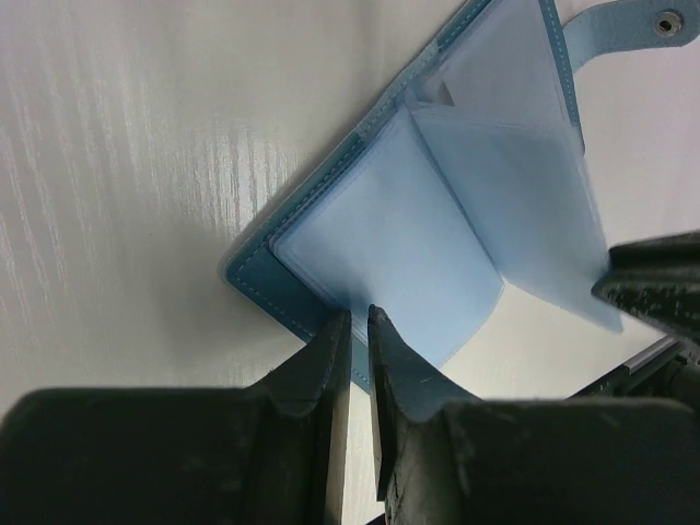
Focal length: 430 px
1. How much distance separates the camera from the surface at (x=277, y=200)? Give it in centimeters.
12.6 centimeters
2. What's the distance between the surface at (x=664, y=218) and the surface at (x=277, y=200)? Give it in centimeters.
31.2 centimeters
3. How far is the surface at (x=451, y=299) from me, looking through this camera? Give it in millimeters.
173 millimeters
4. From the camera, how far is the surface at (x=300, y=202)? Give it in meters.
0.129 meters
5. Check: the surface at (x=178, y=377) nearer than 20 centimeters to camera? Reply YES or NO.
YES
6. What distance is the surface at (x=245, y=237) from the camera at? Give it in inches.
4.9 inches
